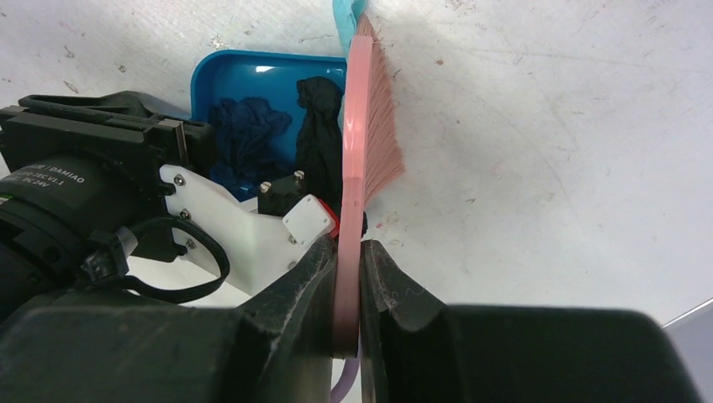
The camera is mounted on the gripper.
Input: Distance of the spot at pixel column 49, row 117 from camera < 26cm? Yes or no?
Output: yes
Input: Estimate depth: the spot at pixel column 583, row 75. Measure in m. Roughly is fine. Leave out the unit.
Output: 0.24
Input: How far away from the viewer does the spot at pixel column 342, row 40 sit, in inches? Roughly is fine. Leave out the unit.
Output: 9
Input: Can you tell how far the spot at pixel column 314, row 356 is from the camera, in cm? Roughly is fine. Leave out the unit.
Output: 7
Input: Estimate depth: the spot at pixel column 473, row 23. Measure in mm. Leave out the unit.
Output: 228
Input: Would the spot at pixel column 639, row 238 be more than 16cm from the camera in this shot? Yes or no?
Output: yes
